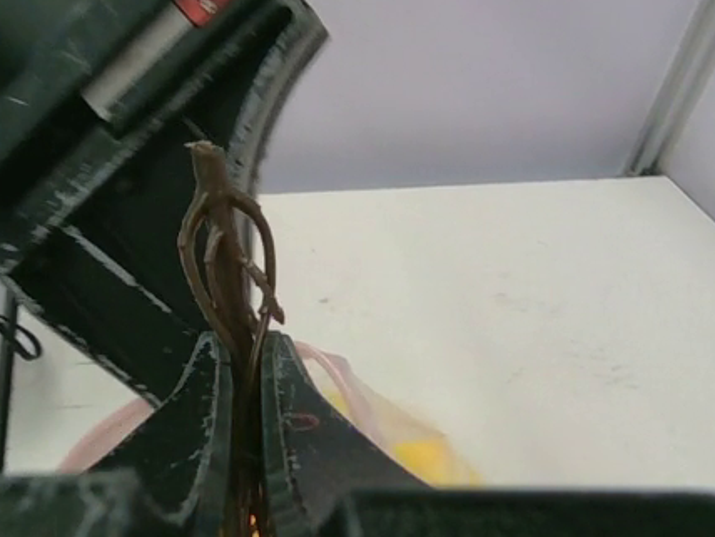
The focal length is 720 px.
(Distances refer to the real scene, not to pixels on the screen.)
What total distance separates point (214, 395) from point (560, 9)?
0.73 m

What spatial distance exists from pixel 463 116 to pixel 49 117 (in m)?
0.69

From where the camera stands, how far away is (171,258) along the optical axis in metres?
0.18

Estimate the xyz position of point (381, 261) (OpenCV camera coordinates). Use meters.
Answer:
(0.019, -0.006, 0.675)

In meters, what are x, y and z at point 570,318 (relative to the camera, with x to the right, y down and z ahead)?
(0.181, 0.044, 0.659)

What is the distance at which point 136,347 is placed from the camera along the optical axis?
18.2cm

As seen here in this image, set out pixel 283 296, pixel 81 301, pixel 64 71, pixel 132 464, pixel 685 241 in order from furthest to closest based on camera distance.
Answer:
pixel 685 241, pixel 283 296, pixel 81 301, pixel 64 71, pixel 132 464

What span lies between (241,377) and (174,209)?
0.219ft

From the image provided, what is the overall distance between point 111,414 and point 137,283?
1.158ft

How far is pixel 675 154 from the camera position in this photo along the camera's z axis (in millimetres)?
882

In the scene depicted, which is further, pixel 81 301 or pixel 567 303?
pixel 567 303

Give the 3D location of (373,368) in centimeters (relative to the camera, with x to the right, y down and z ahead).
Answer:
(1.0, 7.8, 57.2)

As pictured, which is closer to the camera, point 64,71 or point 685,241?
point 64,71

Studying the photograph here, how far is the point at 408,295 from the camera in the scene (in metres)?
0.65

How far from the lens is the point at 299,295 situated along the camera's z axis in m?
0.62

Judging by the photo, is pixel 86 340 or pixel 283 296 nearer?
pixel 86 340

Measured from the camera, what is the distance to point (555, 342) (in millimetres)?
633

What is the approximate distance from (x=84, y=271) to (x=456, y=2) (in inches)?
24.20

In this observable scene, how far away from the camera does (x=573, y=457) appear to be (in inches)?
21.32

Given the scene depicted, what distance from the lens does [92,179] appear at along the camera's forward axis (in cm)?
15.8

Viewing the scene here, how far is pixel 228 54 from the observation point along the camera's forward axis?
0.496 ft

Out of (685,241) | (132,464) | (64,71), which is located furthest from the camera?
(685,241)

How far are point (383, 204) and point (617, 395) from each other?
283mm
